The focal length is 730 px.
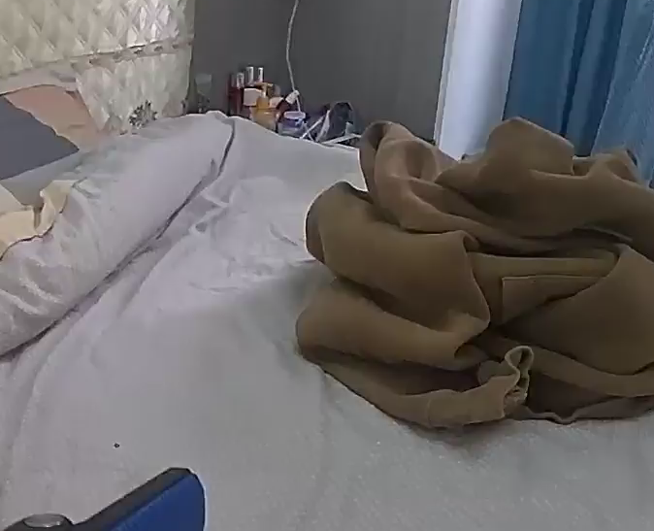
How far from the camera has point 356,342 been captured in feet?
2.238

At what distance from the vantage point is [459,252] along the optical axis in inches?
24.94

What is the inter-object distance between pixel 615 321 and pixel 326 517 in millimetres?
305

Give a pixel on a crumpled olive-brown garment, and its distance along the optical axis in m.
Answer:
[521,282], 0.620 m

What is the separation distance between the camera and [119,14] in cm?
131.5

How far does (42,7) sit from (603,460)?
1091 mm

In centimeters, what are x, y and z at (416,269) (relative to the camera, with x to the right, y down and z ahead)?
(8.0, 0.3, 65.7)

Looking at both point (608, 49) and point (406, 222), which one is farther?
point (608, 49)

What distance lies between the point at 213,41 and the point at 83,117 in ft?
2.120

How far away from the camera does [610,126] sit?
1929 millimetres

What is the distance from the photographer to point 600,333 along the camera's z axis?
2.018 ft

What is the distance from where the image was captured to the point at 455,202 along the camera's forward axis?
2.282 feet

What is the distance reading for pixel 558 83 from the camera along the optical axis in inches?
99.64

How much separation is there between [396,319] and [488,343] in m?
0.087

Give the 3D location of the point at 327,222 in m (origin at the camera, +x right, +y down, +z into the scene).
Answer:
(0.000, -0.044, 0.754)

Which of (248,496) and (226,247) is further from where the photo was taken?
(226,247)

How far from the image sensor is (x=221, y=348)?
0.706 m
